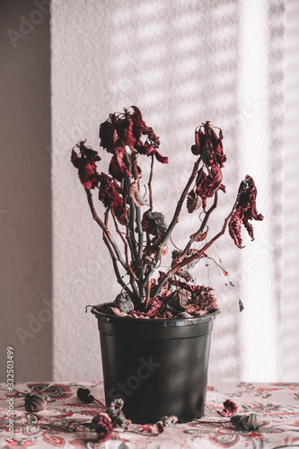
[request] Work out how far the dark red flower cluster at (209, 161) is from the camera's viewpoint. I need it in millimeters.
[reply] It's about 674 millimeters away.
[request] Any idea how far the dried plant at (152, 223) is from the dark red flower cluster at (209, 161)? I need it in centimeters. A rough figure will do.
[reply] Roughly 9 centimeters in a straight line.
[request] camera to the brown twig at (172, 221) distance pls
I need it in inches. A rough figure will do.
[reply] Looks like 28 inches.
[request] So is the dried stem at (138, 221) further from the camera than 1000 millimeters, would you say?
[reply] no
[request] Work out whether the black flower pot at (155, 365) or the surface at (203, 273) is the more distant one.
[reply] Looks like the surface at (203, 273).
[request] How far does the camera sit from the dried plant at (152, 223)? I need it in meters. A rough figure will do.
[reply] Somewhere near 0.71 meters.
